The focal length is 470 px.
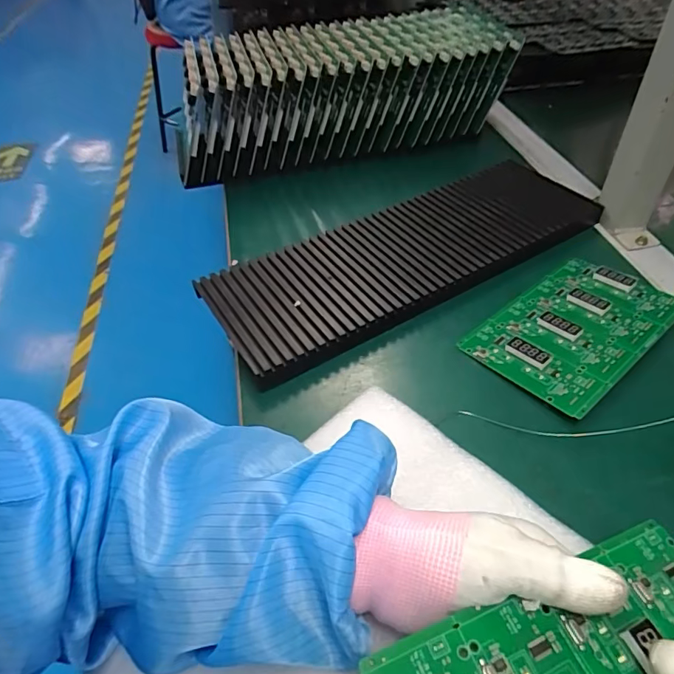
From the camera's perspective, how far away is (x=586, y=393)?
34.0cm

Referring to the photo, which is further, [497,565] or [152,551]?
[152,551]

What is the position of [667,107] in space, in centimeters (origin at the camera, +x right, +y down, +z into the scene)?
(29.3, -20.3, 40.4)

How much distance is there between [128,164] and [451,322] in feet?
7.49

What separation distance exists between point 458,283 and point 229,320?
208 millimetres

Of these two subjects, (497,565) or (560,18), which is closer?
(497,565)

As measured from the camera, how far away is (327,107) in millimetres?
595

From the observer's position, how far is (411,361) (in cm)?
39.9

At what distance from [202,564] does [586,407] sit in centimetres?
27.5

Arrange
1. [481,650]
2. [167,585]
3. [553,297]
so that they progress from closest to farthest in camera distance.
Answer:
[481,650], [167,585], [553,297]

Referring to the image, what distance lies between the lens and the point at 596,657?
0.18m

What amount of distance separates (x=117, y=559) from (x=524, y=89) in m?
0.86

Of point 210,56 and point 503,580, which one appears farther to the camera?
point 210,56

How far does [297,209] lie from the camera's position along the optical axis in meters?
0.60

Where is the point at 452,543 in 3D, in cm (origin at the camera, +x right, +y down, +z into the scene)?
(5.2, 9.3, 20.2)

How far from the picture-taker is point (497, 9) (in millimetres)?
957

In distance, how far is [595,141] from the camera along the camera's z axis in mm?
870

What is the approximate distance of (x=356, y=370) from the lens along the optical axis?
1.307ft

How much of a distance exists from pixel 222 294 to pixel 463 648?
34.7 centimetres

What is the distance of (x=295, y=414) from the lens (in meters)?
0.38

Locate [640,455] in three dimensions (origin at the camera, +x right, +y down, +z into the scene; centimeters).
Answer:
(21.1, 8.2, 30.5)

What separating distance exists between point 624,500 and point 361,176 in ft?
1.64

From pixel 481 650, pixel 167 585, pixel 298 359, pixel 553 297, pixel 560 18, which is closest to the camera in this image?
pixel 481 650
